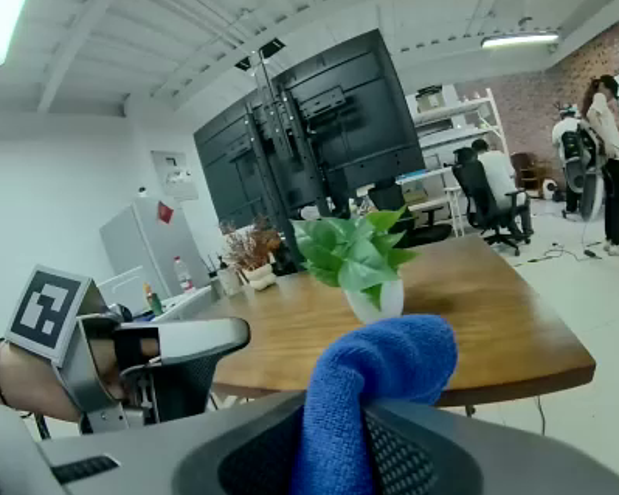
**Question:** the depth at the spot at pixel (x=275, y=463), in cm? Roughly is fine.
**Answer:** 6 centimetres.

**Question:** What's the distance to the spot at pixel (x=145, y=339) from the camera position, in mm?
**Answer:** 155 millimetres.

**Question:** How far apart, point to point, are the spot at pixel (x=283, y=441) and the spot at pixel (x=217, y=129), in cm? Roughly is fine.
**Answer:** 152 centimetres.

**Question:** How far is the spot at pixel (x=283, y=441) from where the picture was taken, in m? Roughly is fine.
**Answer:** 0.07 metres.

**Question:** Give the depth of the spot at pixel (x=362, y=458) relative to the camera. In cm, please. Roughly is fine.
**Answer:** 7 centimetres.

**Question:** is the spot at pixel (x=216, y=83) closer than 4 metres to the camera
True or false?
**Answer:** True.

